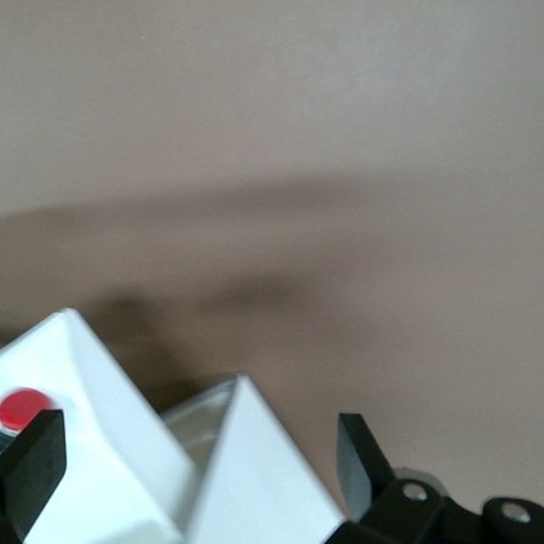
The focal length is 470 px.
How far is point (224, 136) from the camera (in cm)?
42.6
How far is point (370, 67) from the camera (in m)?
0.390
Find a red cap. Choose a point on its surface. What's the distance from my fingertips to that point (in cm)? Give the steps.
Where the fingertips would meet: pixel (206, 425), depth ~ 16.4 cm
Red cap: pixel (24, 407), depth ~ 34.8 cm
Forward = object depth - fingertip depth = 34.8 - 16.4 = 18.4 cm
Right of the fingertips ~ -14.8 cm
Down from the fingertips ~ 5.4 cm
Distance = sqrt(forward**2 + right**2 + down**2) = sqrt(18.4**2 + (-14.8)**2 + 5.4**2) = 24.2 cm
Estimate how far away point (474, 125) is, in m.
0.389
